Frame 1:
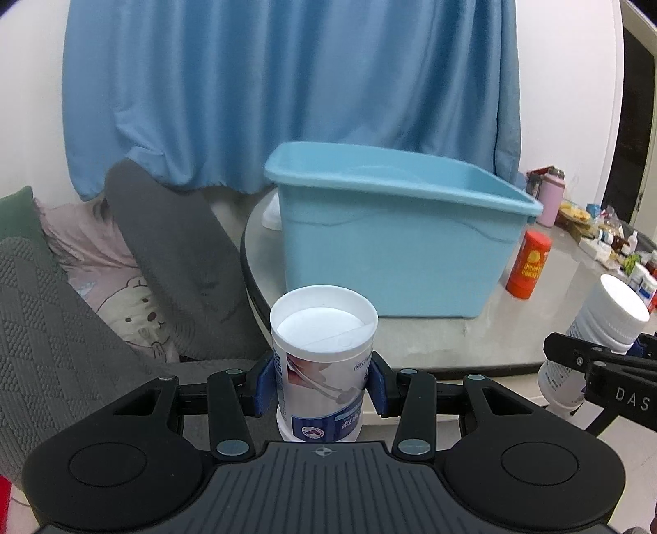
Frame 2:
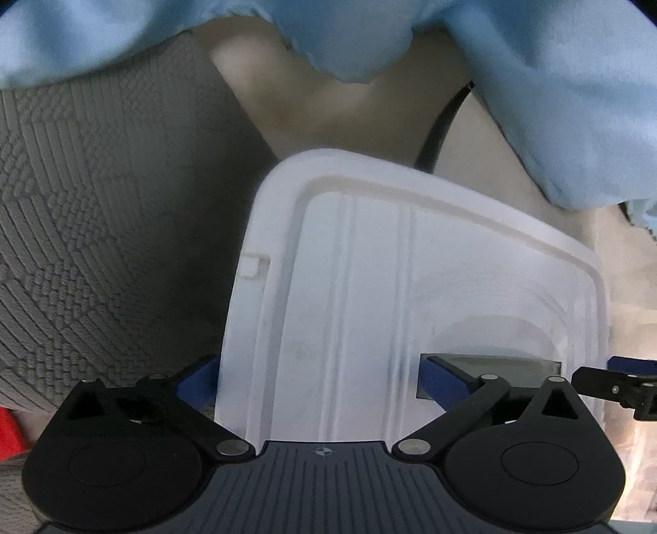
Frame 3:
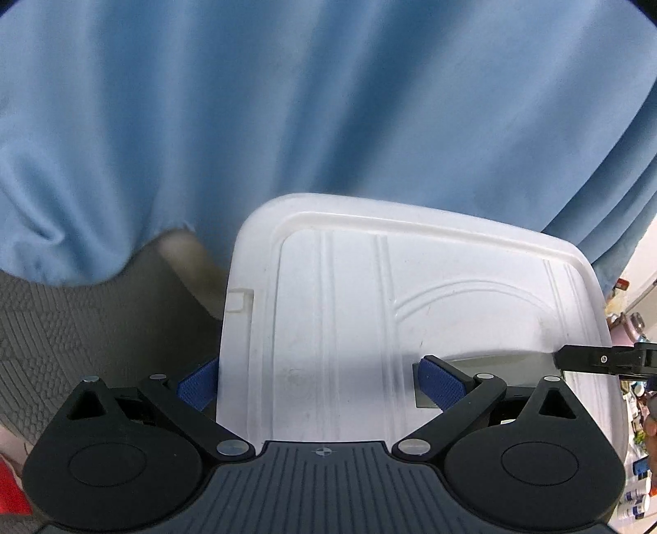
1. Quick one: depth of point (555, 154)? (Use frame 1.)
approximately 86.6 cm
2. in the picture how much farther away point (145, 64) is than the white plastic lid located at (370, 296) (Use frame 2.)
approximately 4.5 cm
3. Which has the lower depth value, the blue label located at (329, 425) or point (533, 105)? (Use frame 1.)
the blue label located at (329, 425)
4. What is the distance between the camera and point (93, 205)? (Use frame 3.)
approximately 31.3 cm
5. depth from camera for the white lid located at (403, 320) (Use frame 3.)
approximately 15.4 cm
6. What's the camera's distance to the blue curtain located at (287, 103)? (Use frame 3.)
approximately 29.6 cm
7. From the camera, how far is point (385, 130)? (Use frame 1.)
approximately 76.6 cm
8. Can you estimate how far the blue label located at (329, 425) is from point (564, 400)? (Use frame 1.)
approximately 16.9 cm
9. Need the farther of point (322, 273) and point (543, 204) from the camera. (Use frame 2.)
point (543, 204)
